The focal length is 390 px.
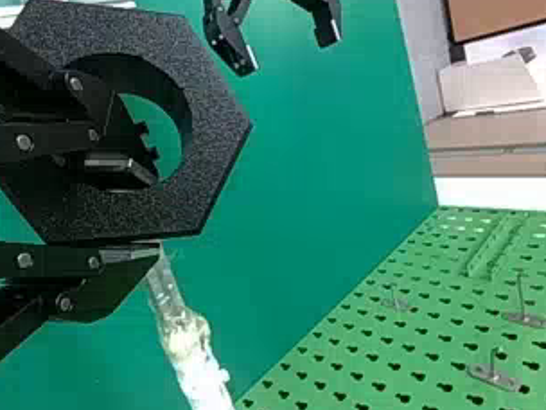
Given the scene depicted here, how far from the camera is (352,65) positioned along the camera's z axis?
926 mm

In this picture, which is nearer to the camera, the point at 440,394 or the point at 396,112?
the point at 440,394

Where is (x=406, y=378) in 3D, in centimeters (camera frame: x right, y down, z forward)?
(23.0, 29.9, 64.1)

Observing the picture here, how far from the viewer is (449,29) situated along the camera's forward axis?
2.76 meters

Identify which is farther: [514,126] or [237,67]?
[514,126]

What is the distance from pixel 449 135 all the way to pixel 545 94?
0.90 m

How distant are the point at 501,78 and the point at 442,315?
7.428ft

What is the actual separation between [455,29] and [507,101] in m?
0.71

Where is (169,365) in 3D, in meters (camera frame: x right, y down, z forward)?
(-0.170, 0.268, 0.663)

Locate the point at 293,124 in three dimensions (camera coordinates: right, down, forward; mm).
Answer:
(45, -168, 819)

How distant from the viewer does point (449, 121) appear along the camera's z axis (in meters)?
2.40

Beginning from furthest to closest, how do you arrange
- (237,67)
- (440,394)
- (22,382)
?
(440,394) > (22,382) > (237,67)

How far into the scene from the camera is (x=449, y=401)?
0.57 metres

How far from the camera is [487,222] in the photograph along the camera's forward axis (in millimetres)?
994

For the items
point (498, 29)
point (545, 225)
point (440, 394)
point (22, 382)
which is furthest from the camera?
point (498, 29)

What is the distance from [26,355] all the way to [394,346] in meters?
0.59

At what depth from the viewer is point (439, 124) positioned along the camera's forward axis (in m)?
2.40

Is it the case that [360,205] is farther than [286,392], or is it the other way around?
[360,205]

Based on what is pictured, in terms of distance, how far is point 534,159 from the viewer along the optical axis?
4.965 ft

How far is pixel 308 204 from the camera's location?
84.7 cm

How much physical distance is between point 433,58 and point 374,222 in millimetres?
2197

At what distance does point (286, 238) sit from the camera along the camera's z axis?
2.660ft

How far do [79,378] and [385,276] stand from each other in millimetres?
663
